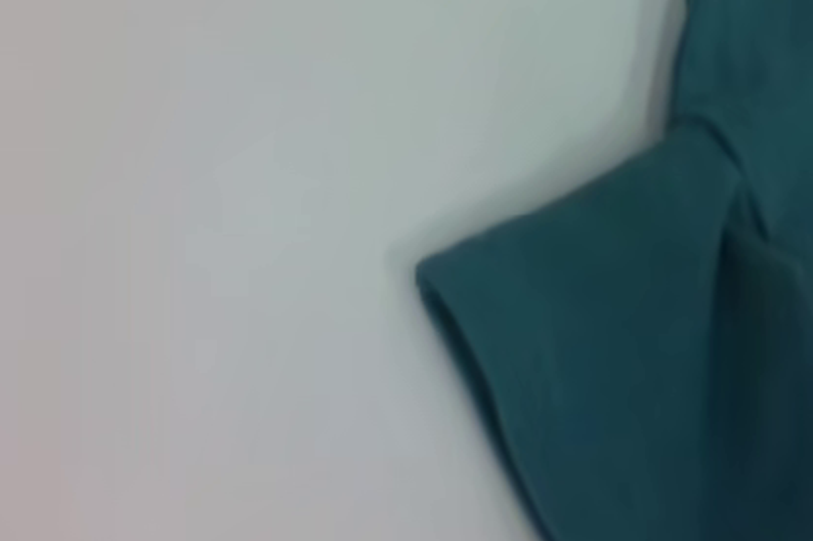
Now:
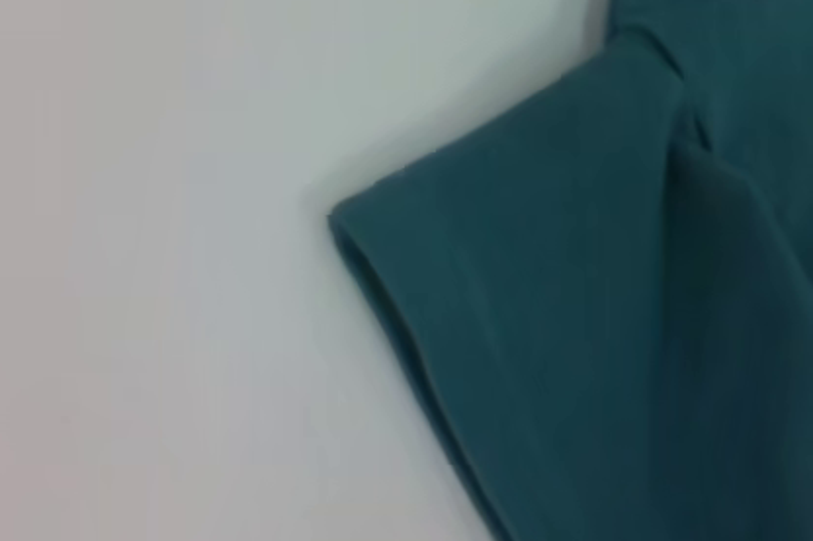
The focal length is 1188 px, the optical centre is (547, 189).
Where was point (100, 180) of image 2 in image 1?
[218, 247]
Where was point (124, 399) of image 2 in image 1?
[238, 451]
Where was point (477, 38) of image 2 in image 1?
[550, 124]
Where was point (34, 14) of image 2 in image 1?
[160, 93]
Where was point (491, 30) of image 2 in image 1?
[562, 117]
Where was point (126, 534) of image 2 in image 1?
out of view
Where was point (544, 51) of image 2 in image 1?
[609, 138]
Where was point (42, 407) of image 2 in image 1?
[166, 456]
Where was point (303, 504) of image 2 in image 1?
out of view
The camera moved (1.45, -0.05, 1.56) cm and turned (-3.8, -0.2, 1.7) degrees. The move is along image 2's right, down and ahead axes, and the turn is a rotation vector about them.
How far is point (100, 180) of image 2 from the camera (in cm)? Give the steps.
In image 1: (218, 247)
Lens distortion: small
Without the rotation = (218, 247) rotated by (3.8, 0.2, -1.7) degrees = (224, 178)
Shift in x = 224 − 100 = 124 px
Pixels from centre = 224 − 547 = -323 px
Depth = (focal length × move right − pixels from centre × move ahead) ÷ shift = (1188 × 1.45 − (-323) × 1.56) ÷ 124 = (1722.6 − (-503.88)) ÷ 124 = 2226.48 ÷ 124 = 18.0 cm
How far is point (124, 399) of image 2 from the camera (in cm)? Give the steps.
In image 1: (238, 451)
Lens distortion: small
Without the rotation = (238, 451) rotated by (3.8, 0.2, -1.7) degrees = (253, 378)
Shift in x = 253 − 124 = 129 px
Pixels from centre = 253 − 547 = -294 px
Depth = (focal length × move right − pixels from centre × move ahead) ÷ shift = (1188 × 1.45 − (-294) × 1.56) ÷ 129 = (1722.6 − (-458.64)) ÷ 129 = 2181.24 ÷ 129 = 16.9 cm
